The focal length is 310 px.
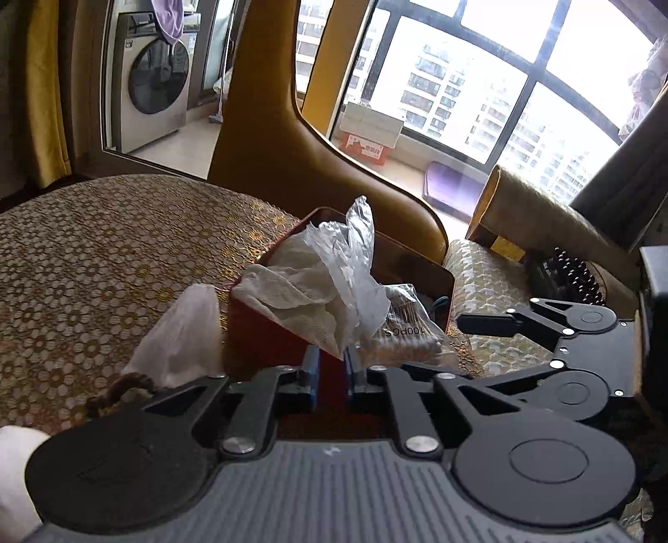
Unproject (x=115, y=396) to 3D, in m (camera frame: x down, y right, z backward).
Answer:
(0.088, -0.158, -0.176)

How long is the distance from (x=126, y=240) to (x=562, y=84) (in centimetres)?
265.5

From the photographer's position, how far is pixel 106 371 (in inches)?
8.14

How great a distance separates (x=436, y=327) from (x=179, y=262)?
0.268 metres

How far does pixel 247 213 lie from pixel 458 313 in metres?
0.374

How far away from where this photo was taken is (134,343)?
0.770ft

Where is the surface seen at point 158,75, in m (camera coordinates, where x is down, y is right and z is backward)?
(-1.098, -0.942, -1.251)

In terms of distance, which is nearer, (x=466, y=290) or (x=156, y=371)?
(x=156, y=371)

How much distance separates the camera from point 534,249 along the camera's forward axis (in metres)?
0.617

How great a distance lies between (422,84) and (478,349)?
6.972 ft

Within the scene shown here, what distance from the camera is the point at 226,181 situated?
0.709 metres

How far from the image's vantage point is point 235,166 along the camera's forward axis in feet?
2.249

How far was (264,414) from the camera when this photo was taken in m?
0.069

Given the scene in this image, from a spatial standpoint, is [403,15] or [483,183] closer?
[403,15]

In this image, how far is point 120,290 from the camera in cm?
26.5

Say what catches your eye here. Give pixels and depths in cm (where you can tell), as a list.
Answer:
- red box [267,334]: 23.6 cm
- crumpled clear plastic bag [355,250]
- hairbrush [568,275]: 47.2 cm
- brown fuzzy cord [117,393]
- table [105,250]: 29.2 cm
- white tissue [183,334]: 23.5 cm

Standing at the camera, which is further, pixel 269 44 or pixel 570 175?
pixel 570 175

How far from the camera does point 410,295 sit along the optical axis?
10.71 inches
